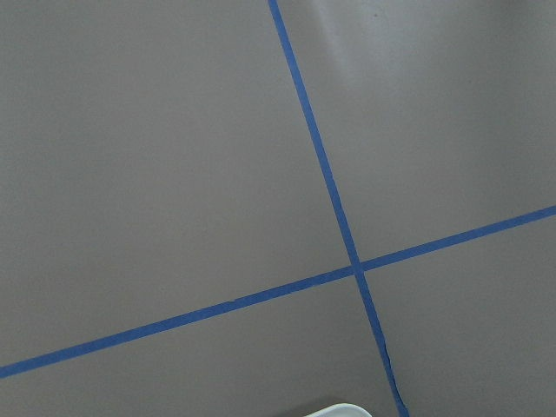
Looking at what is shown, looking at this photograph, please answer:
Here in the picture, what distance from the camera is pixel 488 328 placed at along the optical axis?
1.385 feet

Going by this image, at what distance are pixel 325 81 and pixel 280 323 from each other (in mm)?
273

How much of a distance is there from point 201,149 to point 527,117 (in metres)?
0.39

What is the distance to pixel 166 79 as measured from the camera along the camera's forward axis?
0.45m

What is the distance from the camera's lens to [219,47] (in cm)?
46.0

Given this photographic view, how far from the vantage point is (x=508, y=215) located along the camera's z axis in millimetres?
452

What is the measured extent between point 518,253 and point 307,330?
0.814 ft

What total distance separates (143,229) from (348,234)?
0.21 meters

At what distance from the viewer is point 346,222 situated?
43.2cm

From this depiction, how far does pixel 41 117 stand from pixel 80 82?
0.06 m

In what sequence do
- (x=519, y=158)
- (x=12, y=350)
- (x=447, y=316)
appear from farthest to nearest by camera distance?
(x=519, y=158) > (x=447, y=316) > (x=12, y=350)

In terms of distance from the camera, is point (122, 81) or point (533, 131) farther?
point (533, 131)

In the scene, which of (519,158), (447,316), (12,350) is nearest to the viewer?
(12,350)

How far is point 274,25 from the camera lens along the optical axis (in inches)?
18.63

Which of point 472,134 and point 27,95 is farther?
point 472,134

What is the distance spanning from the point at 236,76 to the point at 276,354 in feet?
0.99

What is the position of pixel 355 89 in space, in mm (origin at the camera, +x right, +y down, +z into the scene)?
(89, -141, 466)

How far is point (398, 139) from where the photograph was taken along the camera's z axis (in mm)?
458

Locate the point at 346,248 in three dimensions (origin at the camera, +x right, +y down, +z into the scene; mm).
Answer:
(71, 40, 425)

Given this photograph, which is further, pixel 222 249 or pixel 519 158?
pixel 519 158

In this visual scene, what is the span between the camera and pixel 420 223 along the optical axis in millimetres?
439

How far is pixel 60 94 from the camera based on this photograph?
430 millimetres

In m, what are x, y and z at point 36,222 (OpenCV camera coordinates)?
(-0.239, 0.012, 0.400)
